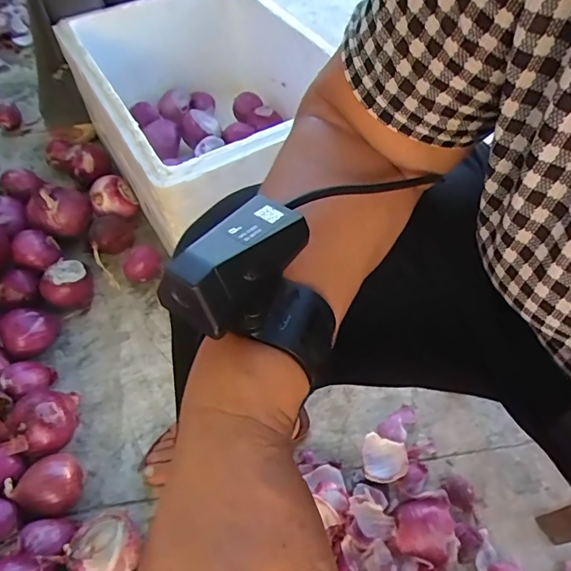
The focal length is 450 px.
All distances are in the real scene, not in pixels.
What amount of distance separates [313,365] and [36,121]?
3.728 feet

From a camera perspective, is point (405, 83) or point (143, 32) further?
point (143, 32)

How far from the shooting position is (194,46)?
1108 millimetres

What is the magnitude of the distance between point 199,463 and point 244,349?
0.165 feet

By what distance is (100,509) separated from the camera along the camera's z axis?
64.5 cm

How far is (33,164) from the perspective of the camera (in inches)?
40.42

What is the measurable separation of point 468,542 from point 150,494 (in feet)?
1.483

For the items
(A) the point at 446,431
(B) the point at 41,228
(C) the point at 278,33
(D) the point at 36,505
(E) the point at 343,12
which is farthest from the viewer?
(E) the point at 343,12

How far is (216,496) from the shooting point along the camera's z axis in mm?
166

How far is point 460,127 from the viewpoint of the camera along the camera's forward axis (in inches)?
9.91

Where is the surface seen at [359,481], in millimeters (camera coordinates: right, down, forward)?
(110, 291, 672)

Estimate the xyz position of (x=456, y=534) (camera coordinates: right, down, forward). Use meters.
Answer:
(0.237, 0.346, 0.627)

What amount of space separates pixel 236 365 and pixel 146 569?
81mm

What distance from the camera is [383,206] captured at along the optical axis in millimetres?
262

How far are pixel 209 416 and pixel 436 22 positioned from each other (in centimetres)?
20.7

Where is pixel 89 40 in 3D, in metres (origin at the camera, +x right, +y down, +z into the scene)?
(-0.398, -0.498, 0.920)

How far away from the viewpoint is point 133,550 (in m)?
0.566

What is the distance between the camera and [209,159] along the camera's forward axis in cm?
66.2

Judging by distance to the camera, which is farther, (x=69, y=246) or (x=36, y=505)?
(x=69, y=246)

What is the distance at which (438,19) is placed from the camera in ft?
0.692

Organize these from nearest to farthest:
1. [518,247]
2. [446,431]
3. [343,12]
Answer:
[518,247] → [446,431] → [343,12]

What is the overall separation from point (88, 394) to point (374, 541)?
0.490 metres
